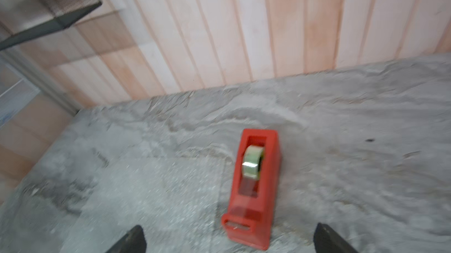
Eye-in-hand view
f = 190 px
Measured along the approach axis, the fingertips are short of the red tape dispenser by 108mm.
To be in line with the red tape dispenser, the fingertips should slide 18mm to the right.
